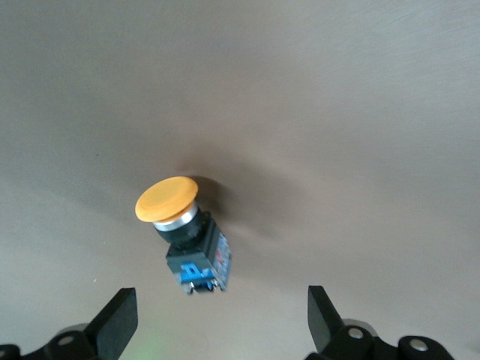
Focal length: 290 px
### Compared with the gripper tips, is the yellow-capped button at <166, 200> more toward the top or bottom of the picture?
top

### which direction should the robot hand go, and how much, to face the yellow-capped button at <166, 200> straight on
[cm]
3.4 left, 5.2 up

